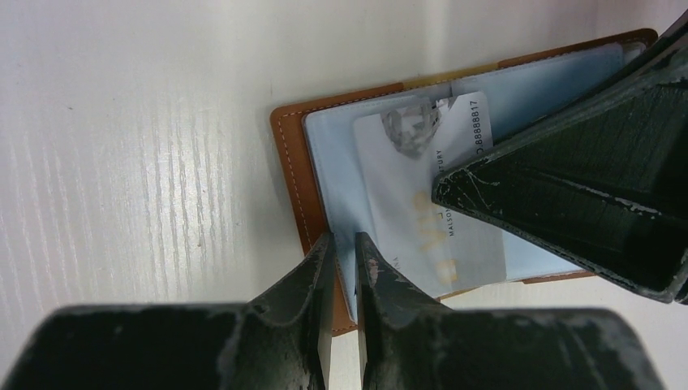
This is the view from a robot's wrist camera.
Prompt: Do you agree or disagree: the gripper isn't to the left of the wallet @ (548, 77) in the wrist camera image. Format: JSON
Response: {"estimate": "disagree"}

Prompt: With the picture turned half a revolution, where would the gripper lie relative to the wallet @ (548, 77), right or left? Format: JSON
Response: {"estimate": "right"}

